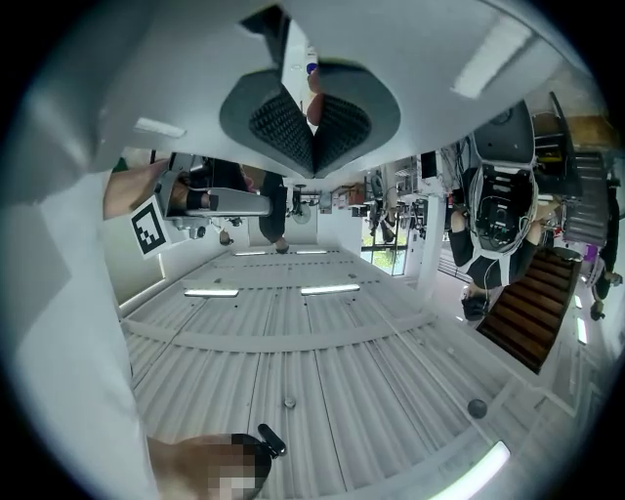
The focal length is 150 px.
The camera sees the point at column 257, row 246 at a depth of 4.82 meters.
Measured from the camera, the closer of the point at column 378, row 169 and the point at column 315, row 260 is the point at column 378, row 169.
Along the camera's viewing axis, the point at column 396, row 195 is 2.33 meters out.
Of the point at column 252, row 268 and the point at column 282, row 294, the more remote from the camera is the point at column 252, row 268.
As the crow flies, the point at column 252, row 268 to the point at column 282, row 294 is 1.94 meters.
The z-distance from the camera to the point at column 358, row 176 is 3.59 meters.
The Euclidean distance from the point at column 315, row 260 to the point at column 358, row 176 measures 2.79 meters.
